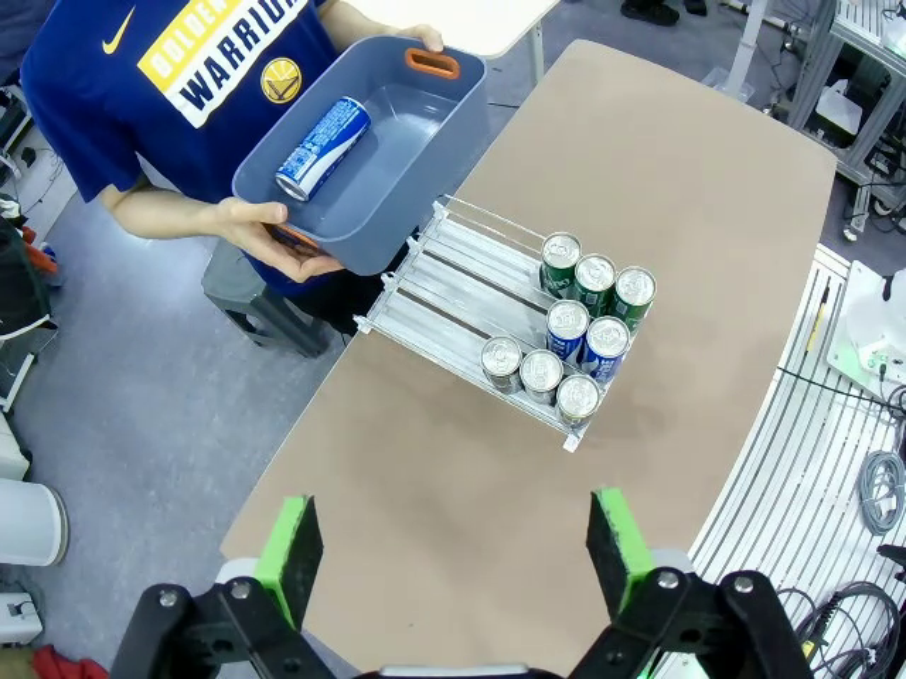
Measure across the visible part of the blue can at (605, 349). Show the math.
True size: about 4.9 cm
Edge pixels: (586, 341), (624, 357)
Apparent size = sqrt((624 - 586)^2 + (357 - 341)^2) = 41 px
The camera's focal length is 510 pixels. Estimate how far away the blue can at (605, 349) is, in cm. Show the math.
Depth = focal length * true size / apparent size = 510 * 4.9 / 41 = 61.0 cm
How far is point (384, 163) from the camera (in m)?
0.611
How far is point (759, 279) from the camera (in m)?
0.711
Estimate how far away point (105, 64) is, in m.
0.416
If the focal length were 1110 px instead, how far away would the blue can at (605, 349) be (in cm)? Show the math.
Depth = focal length * true size / apparent size = 1110 * 4.9 / 41 = 132.7 cm
